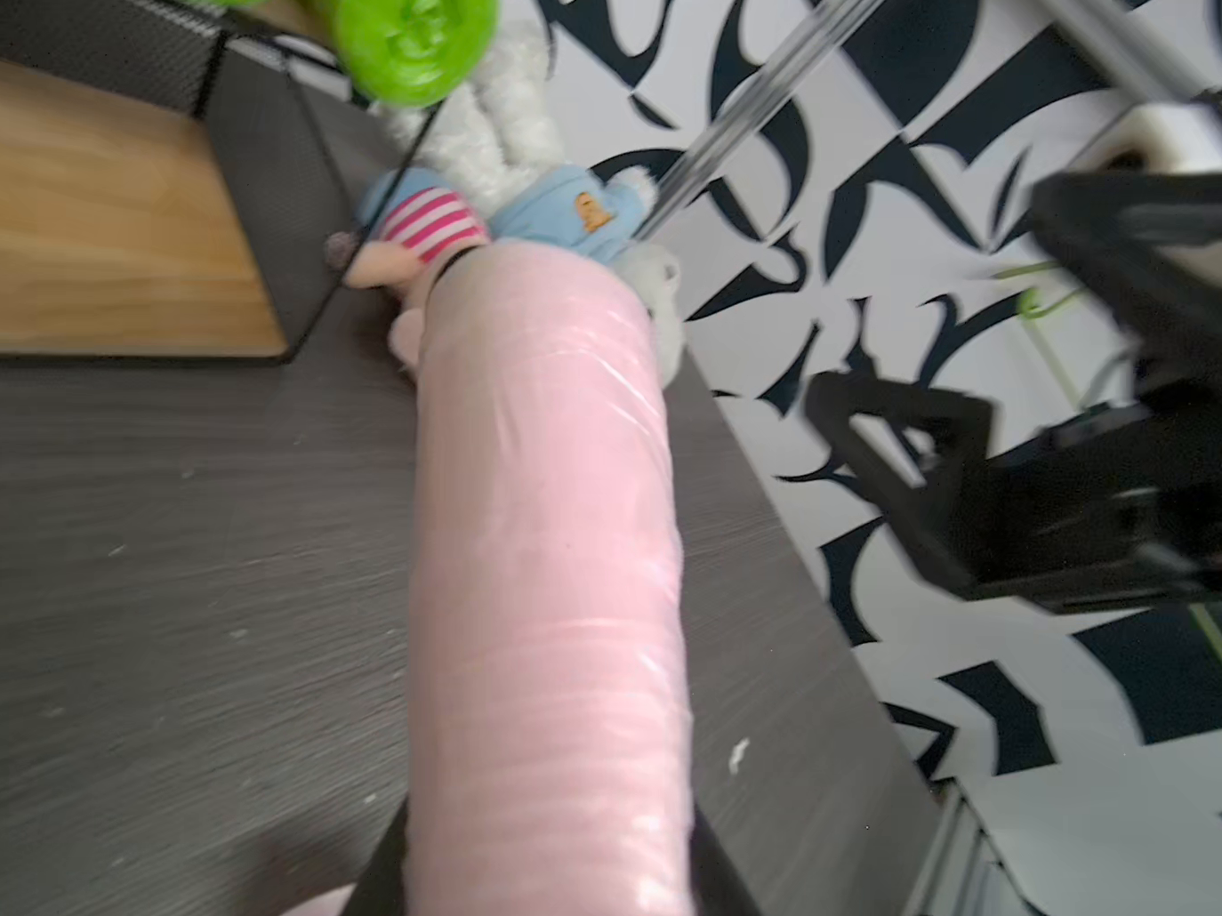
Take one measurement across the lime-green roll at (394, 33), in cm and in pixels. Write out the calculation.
True span ≈ 4.7 cm
Edge pixels: (331, 33), (492, 33)
Apparent span = 492 − 331 = 161 px
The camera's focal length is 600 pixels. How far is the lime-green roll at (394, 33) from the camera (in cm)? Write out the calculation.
Depth = focal length × true span / apparent span = 600 × 4.7 / 161 = 17.5 cm
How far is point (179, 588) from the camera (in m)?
0.233
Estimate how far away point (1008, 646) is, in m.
0.595
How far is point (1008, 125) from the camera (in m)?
0.569
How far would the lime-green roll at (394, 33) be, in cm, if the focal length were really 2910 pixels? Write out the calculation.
Depth = focal length × true span / apparent span = 2910 × 4.7 / 161 = 85.0 cm
